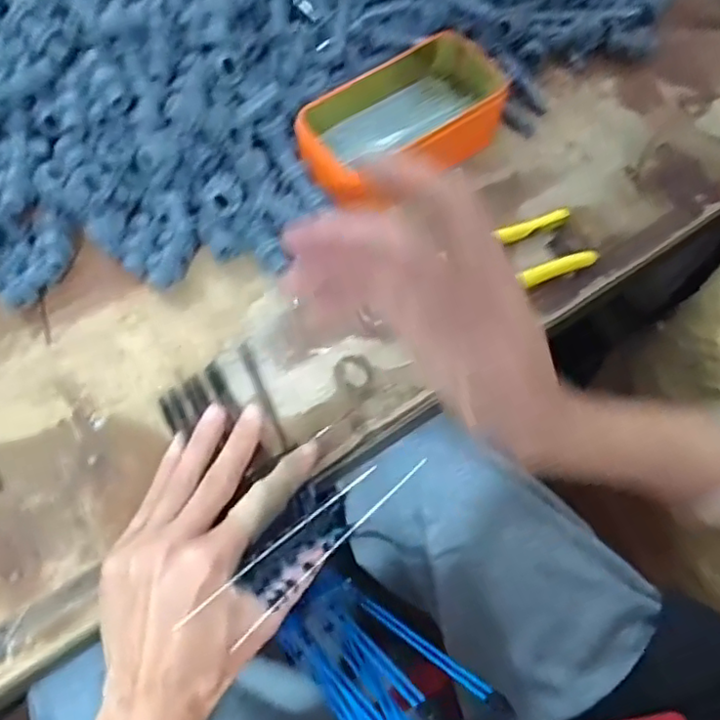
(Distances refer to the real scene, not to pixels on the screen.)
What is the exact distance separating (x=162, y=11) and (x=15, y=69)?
0.103m

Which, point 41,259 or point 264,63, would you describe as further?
point 264,63

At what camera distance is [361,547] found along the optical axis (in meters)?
0.512

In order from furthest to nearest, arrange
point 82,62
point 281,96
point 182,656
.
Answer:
point 281,96 → point 82,62 → point 182,656

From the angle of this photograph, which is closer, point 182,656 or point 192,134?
point 182,656

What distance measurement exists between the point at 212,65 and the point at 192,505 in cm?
29.4

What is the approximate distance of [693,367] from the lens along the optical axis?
0.512 meters

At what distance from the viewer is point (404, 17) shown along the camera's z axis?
1.602ft

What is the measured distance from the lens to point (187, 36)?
427 mm

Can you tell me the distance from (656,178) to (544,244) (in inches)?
4.22

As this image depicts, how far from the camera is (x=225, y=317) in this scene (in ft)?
1.346

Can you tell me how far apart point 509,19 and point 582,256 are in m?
0.200

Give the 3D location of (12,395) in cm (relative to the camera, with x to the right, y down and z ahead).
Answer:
(-21.9, 2.2, 38.6)

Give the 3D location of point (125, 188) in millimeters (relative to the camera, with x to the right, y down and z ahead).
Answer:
(-158, -116, 419)

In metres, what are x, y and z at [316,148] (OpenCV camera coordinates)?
(-0.030, -0.144, 0.426)

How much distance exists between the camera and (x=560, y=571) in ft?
1.436

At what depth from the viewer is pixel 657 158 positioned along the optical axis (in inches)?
18.70

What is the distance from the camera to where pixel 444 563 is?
44.2 cm

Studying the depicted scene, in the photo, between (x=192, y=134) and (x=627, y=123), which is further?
(x=627, y=123)

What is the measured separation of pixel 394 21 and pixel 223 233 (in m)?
0.228

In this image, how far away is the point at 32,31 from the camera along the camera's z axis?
0.401m

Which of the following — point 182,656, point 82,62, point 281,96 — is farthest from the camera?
point 281,96

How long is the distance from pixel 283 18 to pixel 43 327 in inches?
10.69
